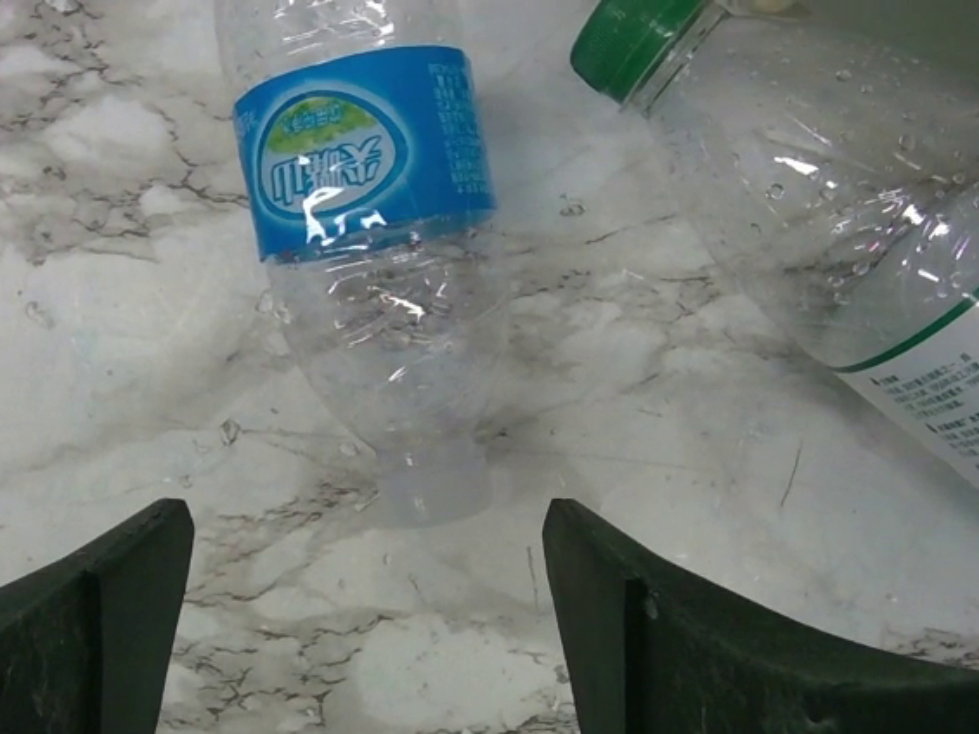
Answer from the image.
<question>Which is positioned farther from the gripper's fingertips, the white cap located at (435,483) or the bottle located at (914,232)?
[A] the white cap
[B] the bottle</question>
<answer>[B] the bottle</answer>
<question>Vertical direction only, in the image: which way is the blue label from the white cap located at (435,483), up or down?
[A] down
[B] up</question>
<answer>[B] up</answer>
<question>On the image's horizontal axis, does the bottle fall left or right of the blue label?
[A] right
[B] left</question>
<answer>[A] right</answer>
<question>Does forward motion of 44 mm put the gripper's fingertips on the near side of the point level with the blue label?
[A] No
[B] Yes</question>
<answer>[B] Yes</answer>
